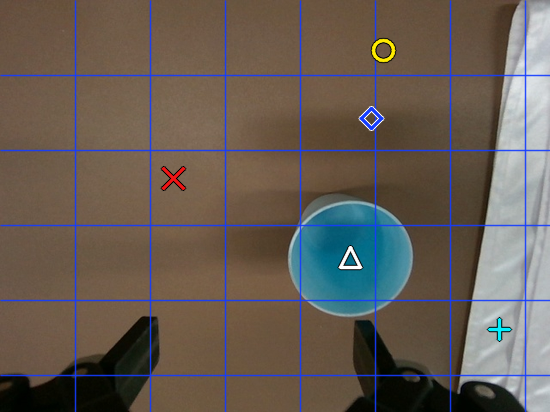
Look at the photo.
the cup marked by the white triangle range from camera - 27.9 cm
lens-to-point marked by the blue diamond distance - 26.6 cm
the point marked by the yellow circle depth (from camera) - 25.6 cm
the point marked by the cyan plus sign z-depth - 29.9 cm
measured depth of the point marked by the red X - 28.1 cm
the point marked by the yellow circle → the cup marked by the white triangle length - 16.5 cm
